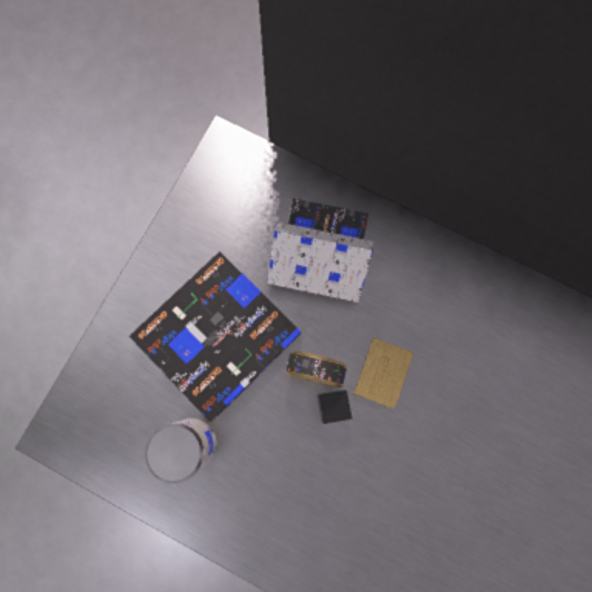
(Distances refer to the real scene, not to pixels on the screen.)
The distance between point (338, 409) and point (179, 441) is 222 mm.
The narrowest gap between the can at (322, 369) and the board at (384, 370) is 32 mm.
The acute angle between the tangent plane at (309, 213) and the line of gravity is 90 degrees.
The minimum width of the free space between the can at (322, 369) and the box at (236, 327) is 14 mm.
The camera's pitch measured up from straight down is 12 degrees.
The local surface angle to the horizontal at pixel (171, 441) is 0 degrees.
